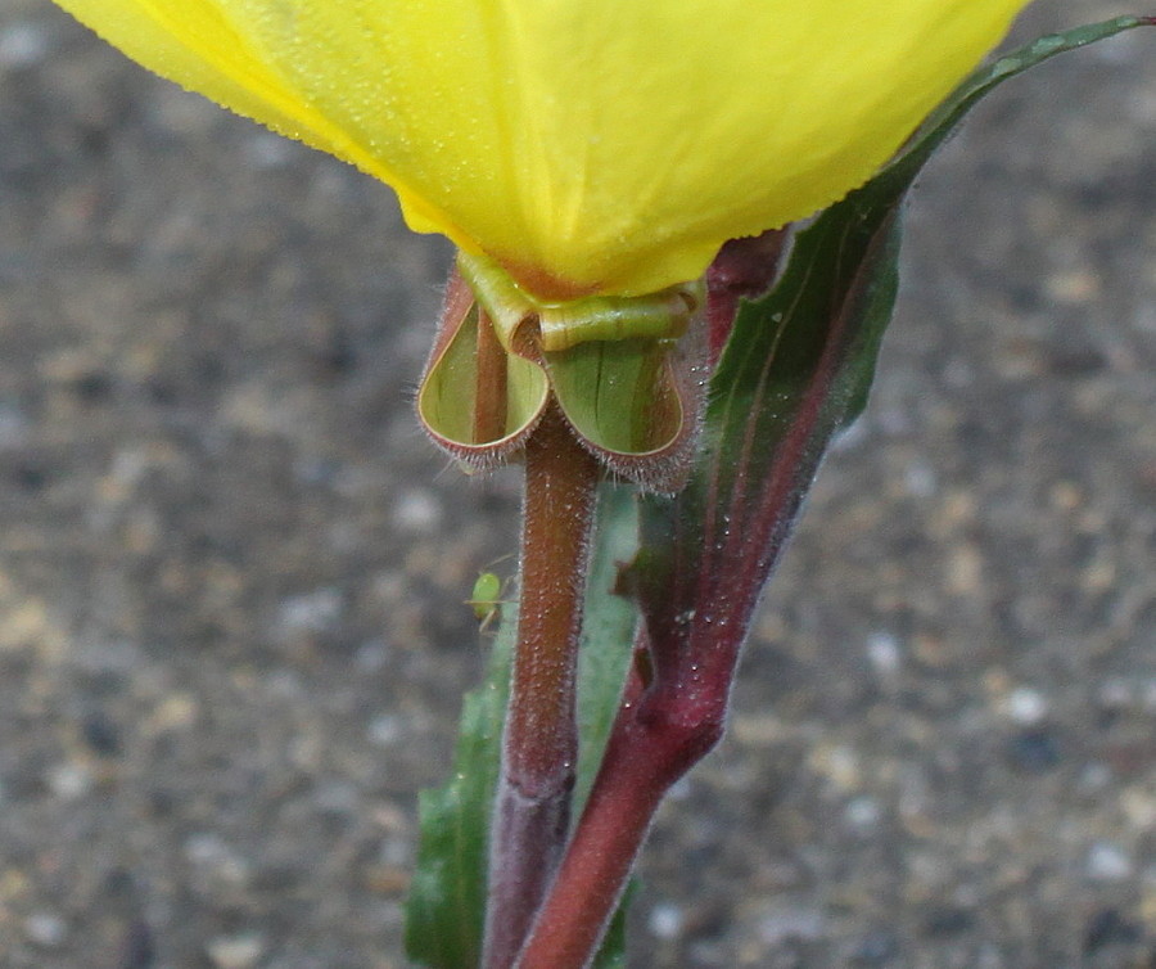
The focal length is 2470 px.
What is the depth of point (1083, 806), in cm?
16.8
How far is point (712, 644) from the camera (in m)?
0.108
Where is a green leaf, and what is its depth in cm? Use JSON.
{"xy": [479, 758], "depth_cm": 12.5}
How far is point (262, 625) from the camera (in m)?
0.182
